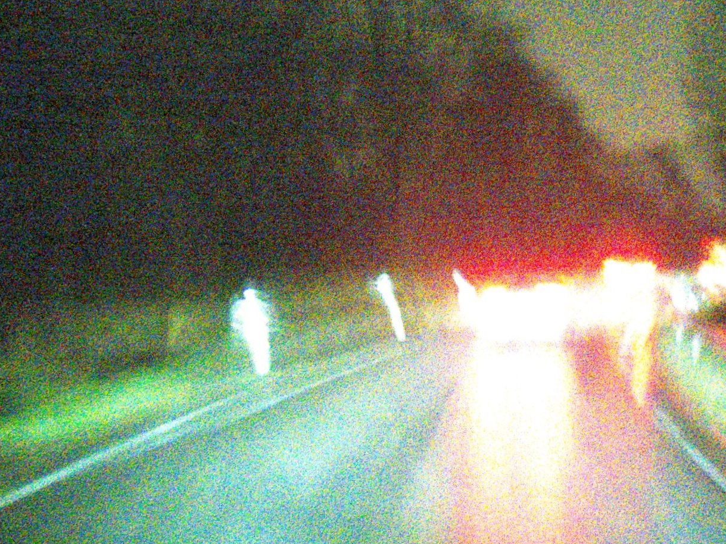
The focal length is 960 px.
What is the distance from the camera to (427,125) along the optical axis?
35.2m

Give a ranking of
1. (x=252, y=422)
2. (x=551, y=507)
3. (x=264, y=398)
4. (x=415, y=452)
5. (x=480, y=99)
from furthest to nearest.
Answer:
1. (x=480, y=99)
2. (x=264, y=398)
3. (x=252, y=422)
4. (x=415, y=452)
5. (x=551, y=507)

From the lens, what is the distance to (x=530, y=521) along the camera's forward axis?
5858mm

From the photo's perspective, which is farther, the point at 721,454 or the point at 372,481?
the point at 721,454

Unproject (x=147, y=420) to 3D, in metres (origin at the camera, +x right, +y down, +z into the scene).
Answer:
(-2.10, 1.39, 9.64)

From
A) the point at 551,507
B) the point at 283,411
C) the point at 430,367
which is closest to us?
the point at 551,507

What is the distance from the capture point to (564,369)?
14572 millimetres

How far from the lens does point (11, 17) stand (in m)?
12.6

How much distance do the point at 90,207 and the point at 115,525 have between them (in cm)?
1433

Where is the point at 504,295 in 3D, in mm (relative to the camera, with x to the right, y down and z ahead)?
(2723, 429, 18355)

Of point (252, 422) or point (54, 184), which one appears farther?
point (54, 184)

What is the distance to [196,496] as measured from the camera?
21.4ft

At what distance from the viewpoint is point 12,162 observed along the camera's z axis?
693 inches

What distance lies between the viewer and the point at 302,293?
94.8ft

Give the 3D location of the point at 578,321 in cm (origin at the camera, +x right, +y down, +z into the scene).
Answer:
(411, 89, 1812)

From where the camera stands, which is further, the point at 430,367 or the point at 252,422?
the point at 430,367

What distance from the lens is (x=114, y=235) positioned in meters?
20.6

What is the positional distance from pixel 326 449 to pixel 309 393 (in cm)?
344

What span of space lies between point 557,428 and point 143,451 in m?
3.82

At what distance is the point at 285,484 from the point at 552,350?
38.9 feet

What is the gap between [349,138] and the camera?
1272 inches

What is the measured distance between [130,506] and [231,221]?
20486 mm

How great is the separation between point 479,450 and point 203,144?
691 inches
